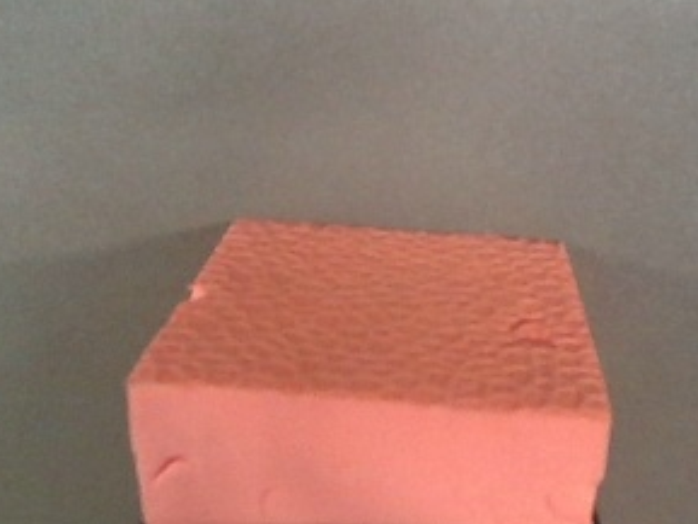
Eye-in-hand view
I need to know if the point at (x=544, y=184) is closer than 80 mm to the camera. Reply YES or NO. NO
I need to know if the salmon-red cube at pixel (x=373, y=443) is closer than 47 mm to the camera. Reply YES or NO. NO
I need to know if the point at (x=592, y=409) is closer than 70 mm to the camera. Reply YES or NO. NO
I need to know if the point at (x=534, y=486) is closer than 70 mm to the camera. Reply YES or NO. NO
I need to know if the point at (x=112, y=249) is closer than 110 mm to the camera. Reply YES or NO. NO
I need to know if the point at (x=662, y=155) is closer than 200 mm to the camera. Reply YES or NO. YES
